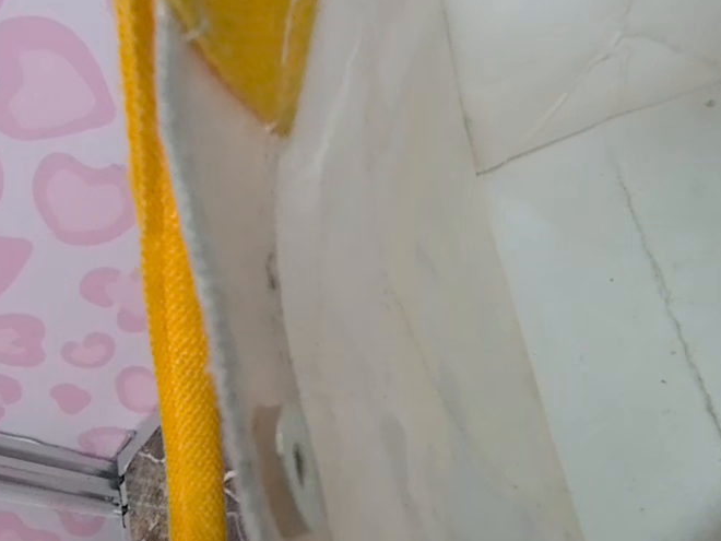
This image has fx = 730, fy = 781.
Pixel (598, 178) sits 318 millimetres from the camera.
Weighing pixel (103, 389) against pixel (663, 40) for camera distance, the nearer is pixel (663, 40).
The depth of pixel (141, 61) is 95 millimetres.
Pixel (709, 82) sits 308 millimetres from the camera.
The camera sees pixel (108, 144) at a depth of 477 millimetres.
